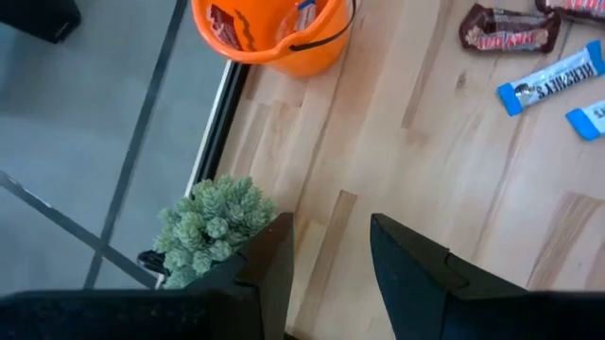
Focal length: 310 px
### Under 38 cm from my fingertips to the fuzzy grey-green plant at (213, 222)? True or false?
true

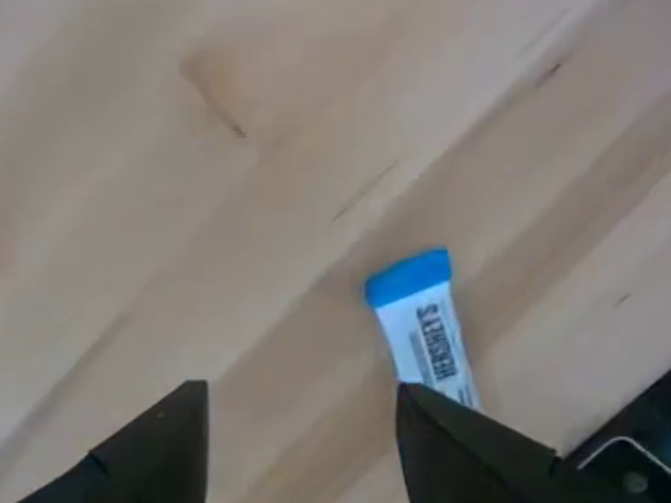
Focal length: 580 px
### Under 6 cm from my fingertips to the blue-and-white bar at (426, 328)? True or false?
false

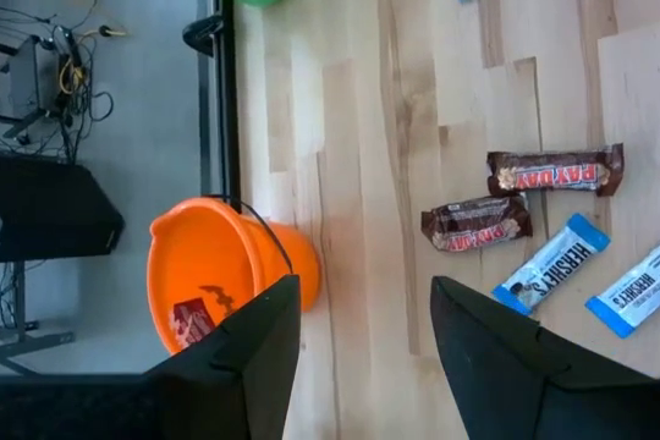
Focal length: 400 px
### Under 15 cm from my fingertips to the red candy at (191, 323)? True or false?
false

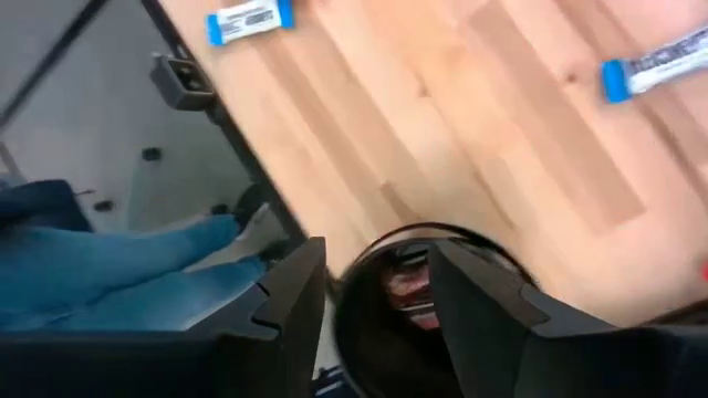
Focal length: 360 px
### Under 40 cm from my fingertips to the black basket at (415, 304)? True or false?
true

